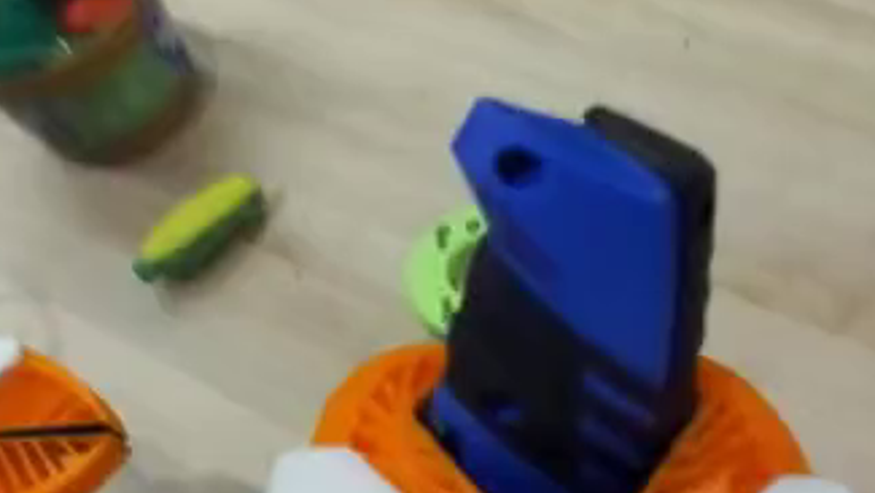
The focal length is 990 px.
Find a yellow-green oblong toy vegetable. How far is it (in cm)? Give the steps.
Position in the image: (192, 238)
Edge pixels: (141, 276), (256, 182)
Size in pixels = sqrt((256 - 141)^2 + (276 - 182)^2) = 149 px
Physical size: about 9.2 cm
Depth = focal length * physical size / size in pixels = 990 * 9.2 / 149 = 61.1 cm
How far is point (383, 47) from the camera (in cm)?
70.3
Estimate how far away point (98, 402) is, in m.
0.408
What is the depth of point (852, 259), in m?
0.570
